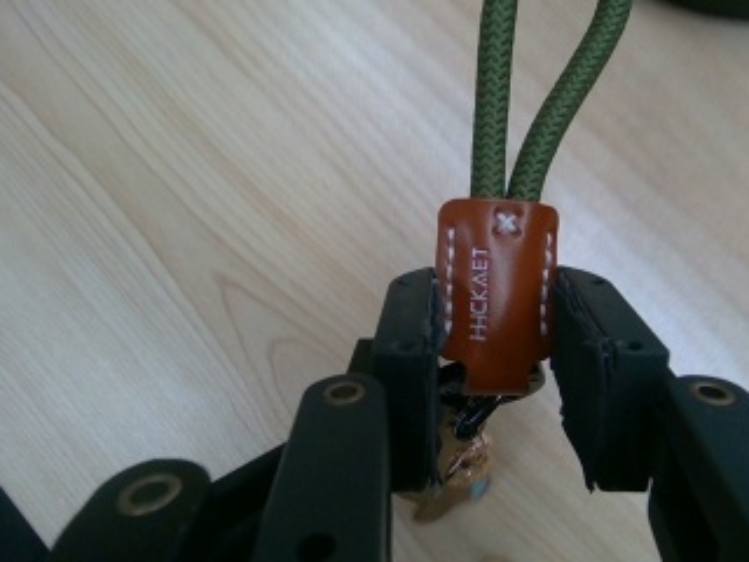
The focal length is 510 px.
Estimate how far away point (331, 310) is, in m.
0.176
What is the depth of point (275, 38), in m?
0.190
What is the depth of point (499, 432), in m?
0.169
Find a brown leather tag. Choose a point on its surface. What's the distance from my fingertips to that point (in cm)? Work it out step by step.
Where the fingertips would meet: pixel (493, 310), depth ~ 11.2 cm
Brown leather tag: pixel (497, 232), depth ~ 8.4 cm
Ahead = object depth - fingertip depth = 8.4 - 11.2 = -2.8 cm
Right of the fingertips ~ -0.2 cm
Down from the fingertips ~ -1.4 cm
Straight-line distance = sqrt(ahead**2 + right**2 + down**2) = sqrt((-2.8)**2 + (-0.2)**2 + (-1.4)**2) = 3.1 cm
